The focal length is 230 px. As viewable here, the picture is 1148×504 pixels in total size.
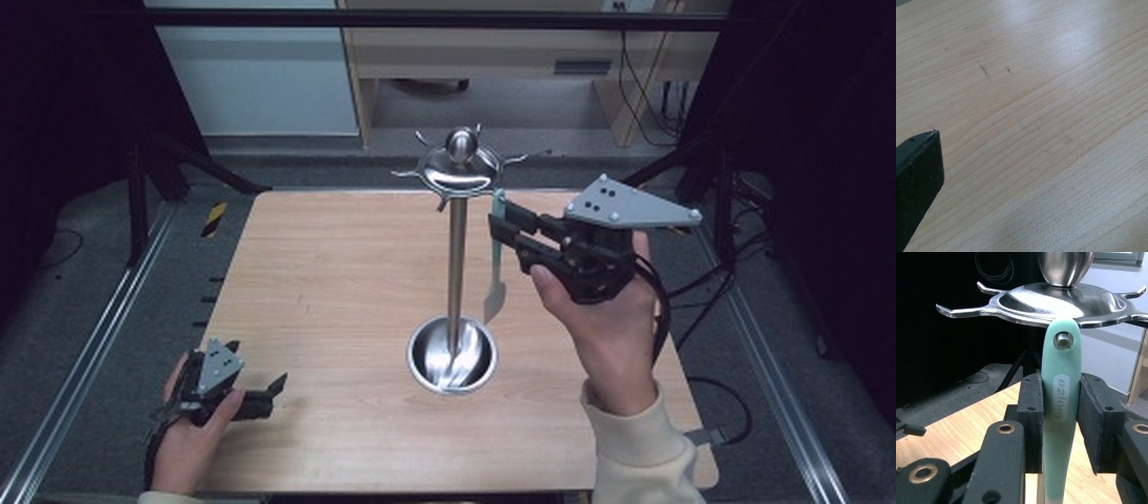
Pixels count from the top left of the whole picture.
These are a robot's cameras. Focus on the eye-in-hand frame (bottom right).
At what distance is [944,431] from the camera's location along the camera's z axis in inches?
23.60

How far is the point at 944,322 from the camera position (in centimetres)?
155.8

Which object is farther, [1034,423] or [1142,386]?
[1142,386]

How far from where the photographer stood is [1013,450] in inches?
2.39

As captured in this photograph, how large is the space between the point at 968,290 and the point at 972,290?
0.112ft

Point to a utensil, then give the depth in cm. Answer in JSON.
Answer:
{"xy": [1060, 404], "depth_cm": 10.2}

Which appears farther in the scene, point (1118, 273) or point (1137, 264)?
point (1118, 273)

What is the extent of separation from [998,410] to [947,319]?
1.101m

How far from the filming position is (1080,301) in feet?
0.382

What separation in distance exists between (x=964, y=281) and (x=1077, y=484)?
145.2cm

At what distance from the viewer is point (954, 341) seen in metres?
1.665

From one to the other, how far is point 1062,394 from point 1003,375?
194.4cm

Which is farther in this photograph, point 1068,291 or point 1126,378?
point 1126,378

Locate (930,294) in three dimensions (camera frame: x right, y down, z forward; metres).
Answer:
(-0.549, -0.503, 1.418)

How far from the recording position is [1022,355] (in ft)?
5.778

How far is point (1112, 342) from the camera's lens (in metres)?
1.525

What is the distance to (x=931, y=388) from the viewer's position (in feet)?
5.561

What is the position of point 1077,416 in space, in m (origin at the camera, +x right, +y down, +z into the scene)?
(0.027, 0.019, 0.109)
